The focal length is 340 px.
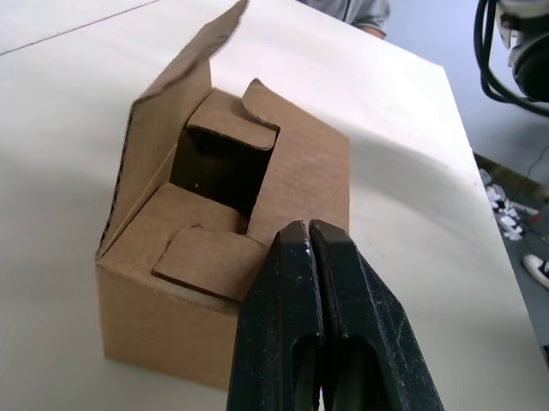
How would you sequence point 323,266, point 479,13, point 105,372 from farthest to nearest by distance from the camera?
point 479,13 > point 105,372 > point 323,266

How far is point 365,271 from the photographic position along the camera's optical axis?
0.070m

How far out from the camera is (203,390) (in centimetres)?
10.6

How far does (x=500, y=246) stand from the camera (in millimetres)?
240

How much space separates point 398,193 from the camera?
241 millimetres

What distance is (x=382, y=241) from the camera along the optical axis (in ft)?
0.651

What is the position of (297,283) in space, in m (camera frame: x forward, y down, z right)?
(0.067, 0.016, 0.004)

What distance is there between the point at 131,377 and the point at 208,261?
0.163ft

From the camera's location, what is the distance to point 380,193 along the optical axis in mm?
234

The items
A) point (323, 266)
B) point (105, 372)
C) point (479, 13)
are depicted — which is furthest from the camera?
point (479, 13)

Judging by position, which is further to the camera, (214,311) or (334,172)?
(334,172)

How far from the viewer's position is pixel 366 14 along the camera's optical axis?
2.721ft

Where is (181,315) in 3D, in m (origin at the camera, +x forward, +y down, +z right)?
(0.084, 0.028, -0.023)

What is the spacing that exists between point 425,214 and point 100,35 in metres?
0.275

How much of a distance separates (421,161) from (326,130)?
17.7 centimetres

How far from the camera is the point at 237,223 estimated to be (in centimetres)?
10.1

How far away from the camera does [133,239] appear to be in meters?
0.082

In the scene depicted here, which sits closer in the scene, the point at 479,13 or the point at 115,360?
the point at 115,360

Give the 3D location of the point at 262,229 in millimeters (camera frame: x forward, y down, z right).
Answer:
(101, 7, -4)

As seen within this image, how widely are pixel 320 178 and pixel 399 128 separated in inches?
9.22

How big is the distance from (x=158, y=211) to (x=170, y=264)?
0.018 m

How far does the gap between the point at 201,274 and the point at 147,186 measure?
0.032 meters

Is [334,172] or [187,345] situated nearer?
[187,345]
